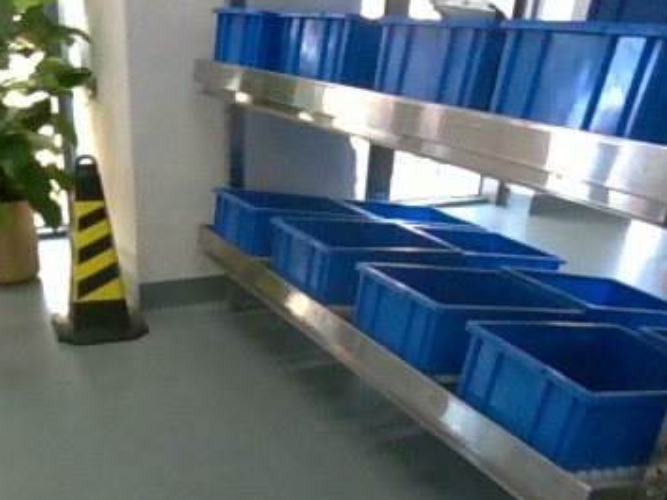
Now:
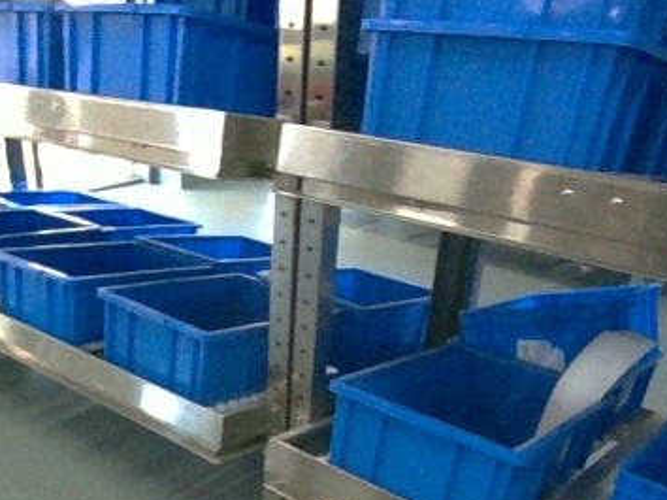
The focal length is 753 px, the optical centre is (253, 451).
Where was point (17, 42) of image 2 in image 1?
[444, 58]
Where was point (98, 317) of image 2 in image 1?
[460, 351]
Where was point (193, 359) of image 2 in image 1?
[565, 417]
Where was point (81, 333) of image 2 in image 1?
[436, 362]
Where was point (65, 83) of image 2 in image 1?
[490, 104]
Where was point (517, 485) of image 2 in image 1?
out of view
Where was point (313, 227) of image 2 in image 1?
out of view
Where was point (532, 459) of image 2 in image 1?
out of view
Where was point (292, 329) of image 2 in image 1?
out of view
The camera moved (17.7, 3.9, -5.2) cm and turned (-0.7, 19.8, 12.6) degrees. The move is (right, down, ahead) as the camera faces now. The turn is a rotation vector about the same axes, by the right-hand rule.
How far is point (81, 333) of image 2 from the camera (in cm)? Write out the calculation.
Same point in image 1: (436, 362)
Lens distortion: small
Corrected for the turn = (436, 362) rotated by (0.7, -19.8, -12.6) degrees = (150, 346)
Parallax in x = 150 - 81 = 69 px
Pixels from centre = 150 - 253 = -103 px
Depth = (focal length · move right - pixels from centre · move ahead) / parallax = (753 · 17.7 - (-103) · (-5.2)) / 69 = (13328.1 - 535.6) / 69 = 12792.5 / 69 = 185.4 cm
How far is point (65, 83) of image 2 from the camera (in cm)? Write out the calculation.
Same point in image 1: (490, 104)
Lens distortion: small
Corrected for the turn = (490, 104) rotated by (0.7, -19.8, -12.6) degrees = (145, 89)
Parallax in x = 145 - 65 = 80 px
Pixels from centre = 145 - 253 = -108 px
Depth = (focal length · move right - pixels from centre · move ahead) / parallax = (753 · 17.7 - (-108) · (-5.2)) / 80 = (13328.1 - 561.6) / 80 = 12766.5 / 80 = 159.6 cm
